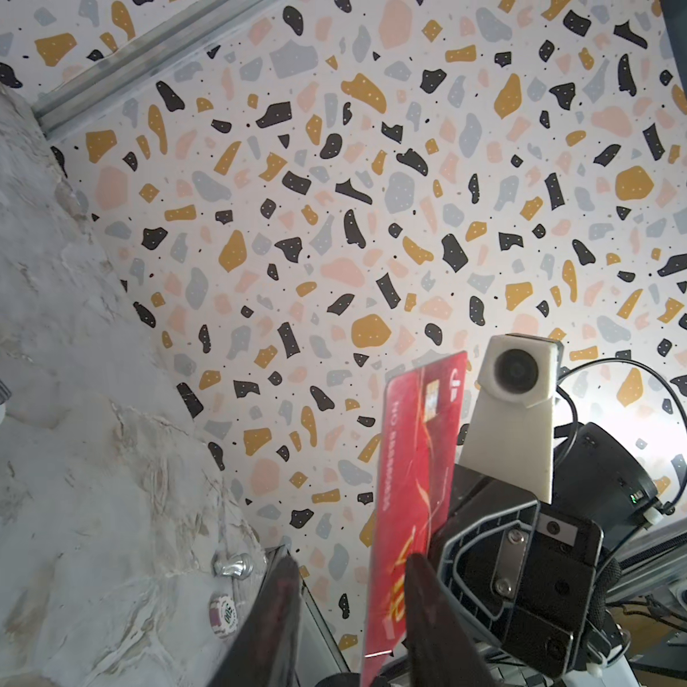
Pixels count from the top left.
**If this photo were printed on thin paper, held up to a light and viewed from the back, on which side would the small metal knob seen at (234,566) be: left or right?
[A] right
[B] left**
[A] right

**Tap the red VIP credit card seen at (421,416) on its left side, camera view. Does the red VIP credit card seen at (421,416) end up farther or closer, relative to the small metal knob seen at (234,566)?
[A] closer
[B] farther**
[B] farther

